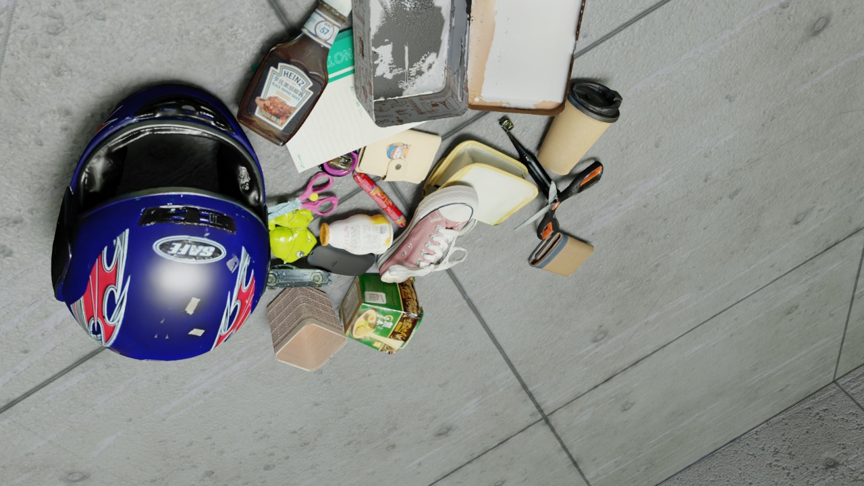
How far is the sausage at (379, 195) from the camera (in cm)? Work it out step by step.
Edges: (355, 171), (406, 225)
Actual span across the view ≈ 11.4 cm
Span in the image = √((406 - 355)² + (225 - 171)²) = 74 px
Focal length ≈ 620 px
Distance = focal length × actual span / span in the image = 620 × 11.4 / 74 = 95.5 cm
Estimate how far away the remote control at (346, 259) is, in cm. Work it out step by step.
Edges: (307, 255), (370, 267)
Actual span across the view ≈ 10.3 cm
Span in the image = √((370 - 307)² + (267 - 255)²) = 64 px
Distance = focal length × actual span / span in the image = 620 × 10.3 / 64 = 99.8 cm
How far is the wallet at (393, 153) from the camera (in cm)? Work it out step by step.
Edges: (359, 154), (436, 154)
Actual span across the view ≈ 11.4 cm
Span in the image = 436 - 359 = 77 px
Distance = focal length × actual span / span in the image = 620 × 11.4 / 77 = 91.8 cm
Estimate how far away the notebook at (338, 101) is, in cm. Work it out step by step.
Edges: (298, 172), (417, 122)
Actual span across the view ≈ 16.8 cm
Span in the image = √((417 - 298)² + (172 - 122)²) = 129 px
Distance = focal length × actual span / span in the image = 620 × 16.8 / 129 = 80.7 cm
